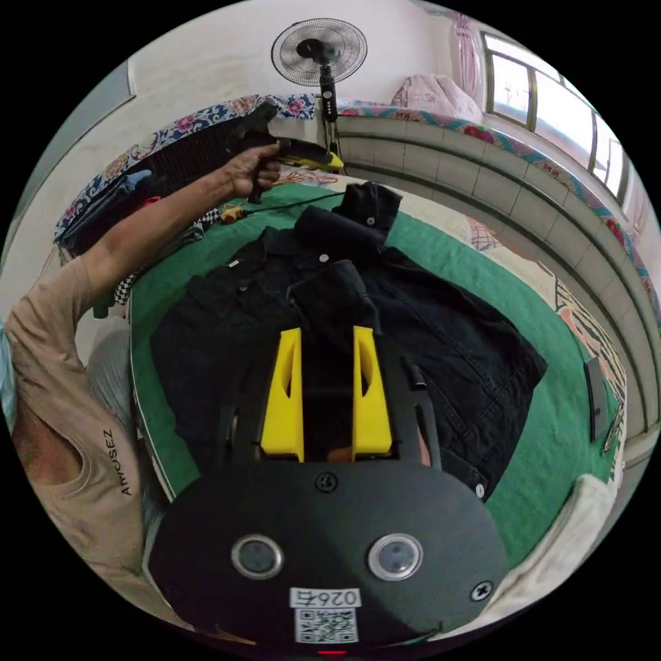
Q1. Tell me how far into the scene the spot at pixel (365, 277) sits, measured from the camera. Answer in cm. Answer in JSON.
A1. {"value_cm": 28.5}

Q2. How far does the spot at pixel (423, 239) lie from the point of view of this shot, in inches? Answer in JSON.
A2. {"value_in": 12.9}

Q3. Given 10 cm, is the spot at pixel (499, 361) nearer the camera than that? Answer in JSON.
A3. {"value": false}

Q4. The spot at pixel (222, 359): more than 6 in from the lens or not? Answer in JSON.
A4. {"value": true}

